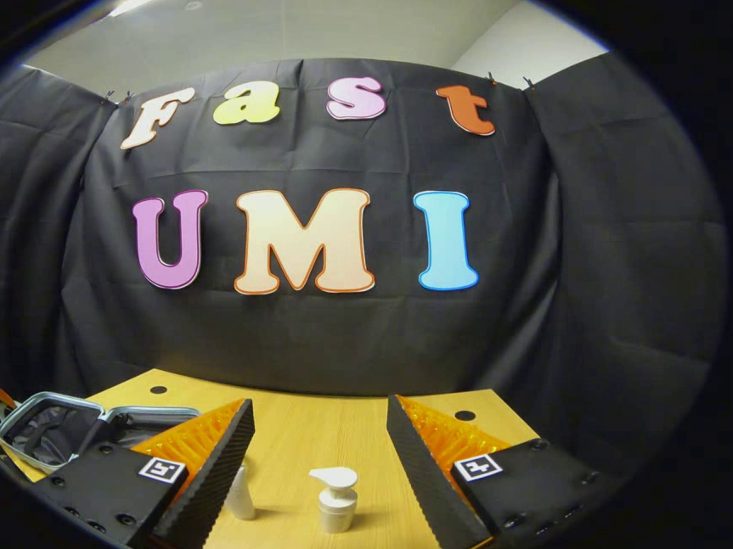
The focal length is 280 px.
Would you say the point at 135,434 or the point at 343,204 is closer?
the point at 135,434

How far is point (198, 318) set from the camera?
2.149ft

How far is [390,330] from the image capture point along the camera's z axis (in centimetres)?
71.0

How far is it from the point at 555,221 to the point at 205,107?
1374mm

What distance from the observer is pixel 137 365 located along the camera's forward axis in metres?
0.652

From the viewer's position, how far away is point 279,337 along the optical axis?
68.4cm

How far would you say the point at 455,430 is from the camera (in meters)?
0.100

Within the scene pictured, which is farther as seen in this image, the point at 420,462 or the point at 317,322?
the point at 317,322

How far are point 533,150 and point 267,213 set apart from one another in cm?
102.6

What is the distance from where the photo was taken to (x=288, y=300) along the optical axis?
681 millimetres

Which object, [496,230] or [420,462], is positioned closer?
[420,462]

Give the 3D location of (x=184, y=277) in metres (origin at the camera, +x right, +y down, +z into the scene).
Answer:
(-0.505, 0.007, 0.641)

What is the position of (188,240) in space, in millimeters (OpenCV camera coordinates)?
(-491, -114, 638)

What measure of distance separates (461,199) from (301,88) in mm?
716

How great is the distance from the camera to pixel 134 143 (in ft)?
2.136

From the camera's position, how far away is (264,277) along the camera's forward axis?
67.1 centimetres

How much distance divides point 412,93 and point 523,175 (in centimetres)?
51.9
